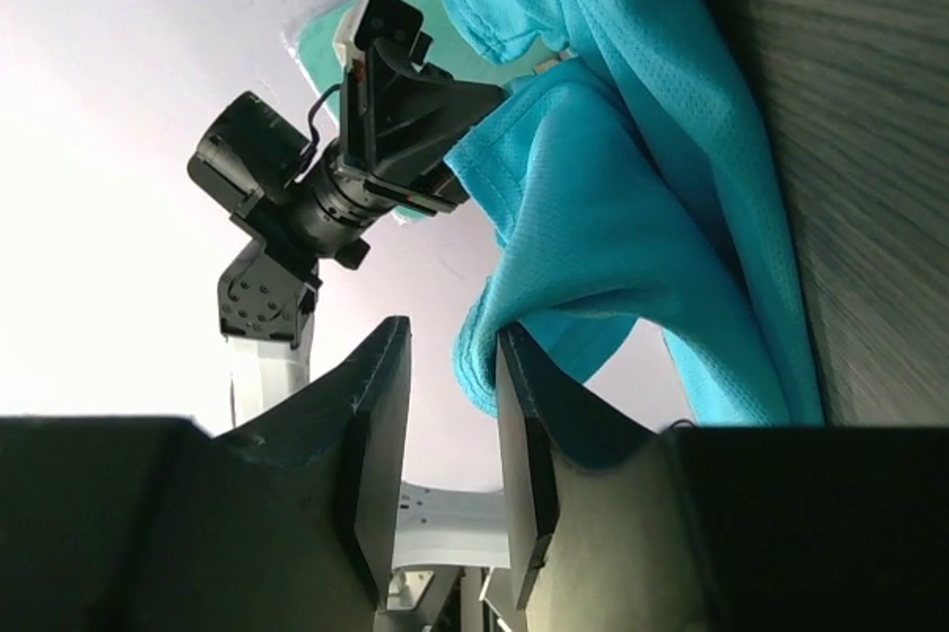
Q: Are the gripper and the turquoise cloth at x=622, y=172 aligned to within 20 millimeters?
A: No.
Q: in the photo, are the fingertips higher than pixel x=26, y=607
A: Yes.
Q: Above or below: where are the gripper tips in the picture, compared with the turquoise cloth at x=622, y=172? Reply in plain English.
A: The gripper tips appear below the turquoise cloth at x=622, y=172 in the picture.
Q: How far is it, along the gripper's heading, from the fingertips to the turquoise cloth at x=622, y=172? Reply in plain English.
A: The gripper's remaining advance to be level with the turquoise cloth at x=622, y=172 is 35 millimeters.
